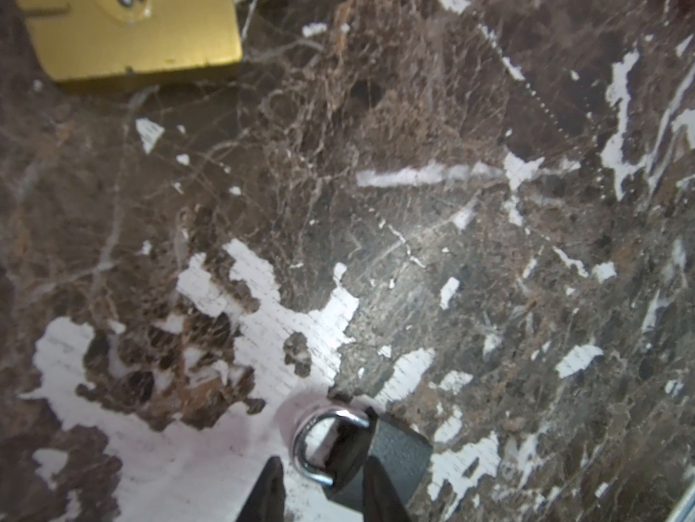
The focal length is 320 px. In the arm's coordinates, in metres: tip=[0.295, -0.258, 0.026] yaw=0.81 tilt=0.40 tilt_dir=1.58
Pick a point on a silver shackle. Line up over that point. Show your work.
Silver shackle: at (311, 452)
Going straight down, the gripper lands at: (303, 441)
Offset right in the picture ≈ 0.003 m
Offset up in the picture ≈ -0.006 m
Picture right, in the arm's axes = (cos(yaw), sin(yaw)) = (cos(0.81), sin(0.81)) = (0.689, 0.724)
Picture up, in the arm's axes = (-sin(yaw), cos(yaw)) = (-0.724, 0.689)
Move = offset right × picture right + offset up × picture up = 0.003 × (0.689, 0.724) + (-0.006) × (-0.724, 0.689) = (0.006, -0.002) m
New position = tip + move = (0.295, -0.258) + (0.006, -0.002) = (0.301, -0.260) m
Distance to move = √(0.006² + (-0.002)²) = 0.006 m
Already lined up (within 0.02 m)? 0.006 < 0.02, so yes
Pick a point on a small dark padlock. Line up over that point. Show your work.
Small dark padlock: at (399, 452)
Going straight down, the gripper lands at: (303, 441)
Offset right in the picture ≈ 0.031 m
Offset up in the picture ≈ -0.005 m
Picture right, in the arm's axes = (cos(yaw), sin(yaw)) = (cos(0.81), sin(0.81)) = (0.689, 0.724)
Picture up, in the arm's axes = (-sin(yaw), cos(yaw)) = (-0.724, 0.689)
Move = offset right × picture right + offset up × picture up = 0.031 × (0.689, 0.724) + (-0.005) × (-0.724, 0.689) = (0.025, 0.019) m
New position = tip + move = (0.295, -0.258) + (0.025, 0.019) = (0.320, -0.239) m
Distance to move = √(0.025² + 0.019²) = 0.031 m
Already lined up (within 0.02 m)? 0.031 ≥ 0.02, so no
